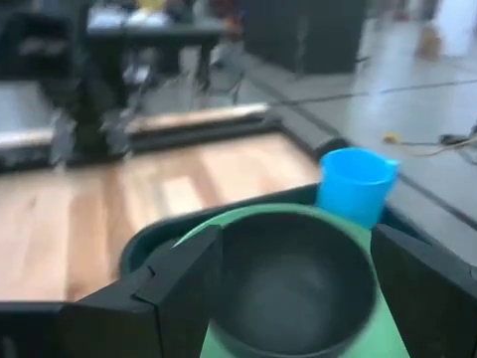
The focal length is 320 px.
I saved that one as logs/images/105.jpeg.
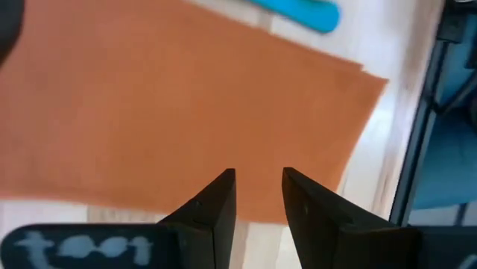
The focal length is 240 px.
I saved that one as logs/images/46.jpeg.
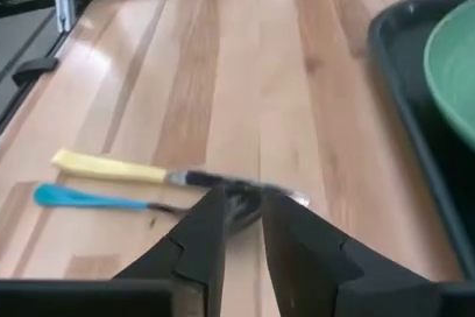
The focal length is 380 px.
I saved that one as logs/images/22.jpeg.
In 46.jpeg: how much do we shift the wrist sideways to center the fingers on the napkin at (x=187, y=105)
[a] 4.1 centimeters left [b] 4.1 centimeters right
[a] 4.1 centimeters left
